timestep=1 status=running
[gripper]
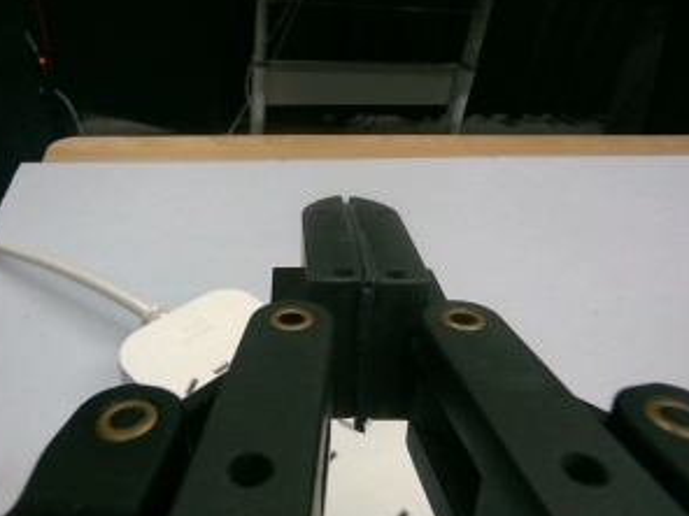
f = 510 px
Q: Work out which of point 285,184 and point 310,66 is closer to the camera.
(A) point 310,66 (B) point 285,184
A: (B) point 285,184
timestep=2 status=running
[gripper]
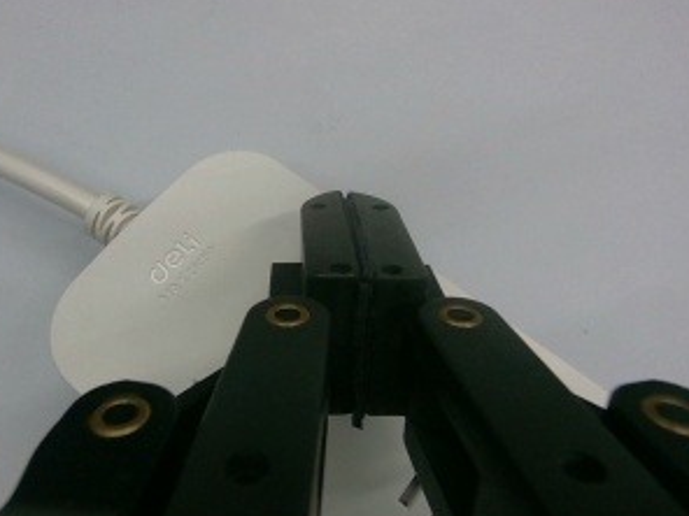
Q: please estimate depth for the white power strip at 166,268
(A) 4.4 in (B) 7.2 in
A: (A) 4.4 in
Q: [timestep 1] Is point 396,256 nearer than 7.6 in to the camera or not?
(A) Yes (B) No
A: (A) Yes
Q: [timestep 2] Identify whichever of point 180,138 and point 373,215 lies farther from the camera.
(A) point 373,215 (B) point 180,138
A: (B) point 180,138
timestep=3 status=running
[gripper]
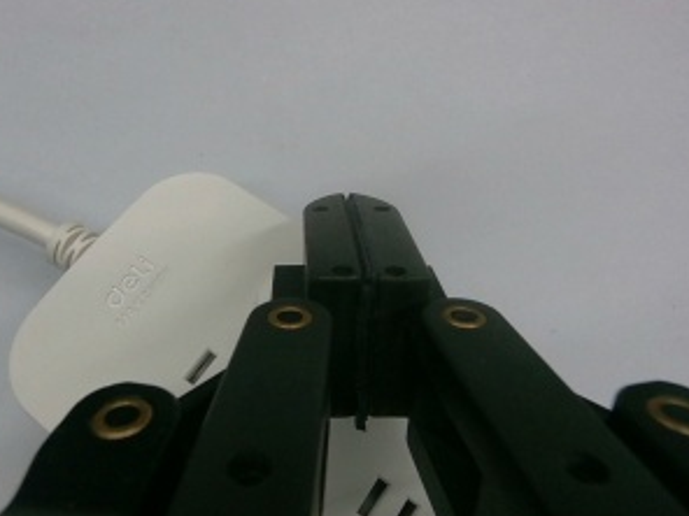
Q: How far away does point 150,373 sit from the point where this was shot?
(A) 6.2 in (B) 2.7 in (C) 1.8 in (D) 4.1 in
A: (D) 4.1 in
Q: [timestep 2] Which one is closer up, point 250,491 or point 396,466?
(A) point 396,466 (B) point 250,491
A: (B) point 250,491
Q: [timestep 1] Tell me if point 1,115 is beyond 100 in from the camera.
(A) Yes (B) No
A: (B) No
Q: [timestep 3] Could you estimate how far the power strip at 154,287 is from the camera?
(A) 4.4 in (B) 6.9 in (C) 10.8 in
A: (A) 4.4 in
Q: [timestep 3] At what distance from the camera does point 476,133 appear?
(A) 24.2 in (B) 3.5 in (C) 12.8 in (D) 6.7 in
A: (D) 6.7 in
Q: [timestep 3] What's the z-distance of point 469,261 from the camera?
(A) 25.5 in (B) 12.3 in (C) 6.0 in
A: (C) 6.0 in
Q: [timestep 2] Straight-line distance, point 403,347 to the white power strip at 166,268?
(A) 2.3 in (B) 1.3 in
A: (A) 2.3 in
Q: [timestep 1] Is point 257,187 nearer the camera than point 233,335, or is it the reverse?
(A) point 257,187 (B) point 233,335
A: (B) point 233,335
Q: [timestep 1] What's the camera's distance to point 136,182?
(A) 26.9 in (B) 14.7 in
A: (B) 14.7 in
